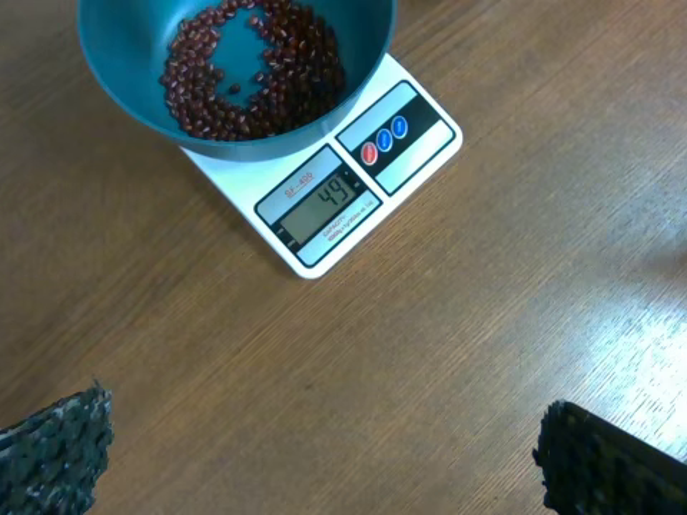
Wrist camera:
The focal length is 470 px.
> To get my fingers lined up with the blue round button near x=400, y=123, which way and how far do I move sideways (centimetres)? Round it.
right: 5 centimetres
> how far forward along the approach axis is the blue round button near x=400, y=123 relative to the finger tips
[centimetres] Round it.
~26 centimetres
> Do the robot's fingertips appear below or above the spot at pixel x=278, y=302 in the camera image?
below
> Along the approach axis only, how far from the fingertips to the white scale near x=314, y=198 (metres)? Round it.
~0.23 metres
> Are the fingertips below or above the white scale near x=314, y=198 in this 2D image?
below
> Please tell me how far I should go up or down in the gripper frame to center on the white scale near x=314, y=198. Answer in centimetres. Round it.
down: 3 centimetres
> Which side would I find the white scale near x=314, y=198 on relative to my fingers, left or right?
left
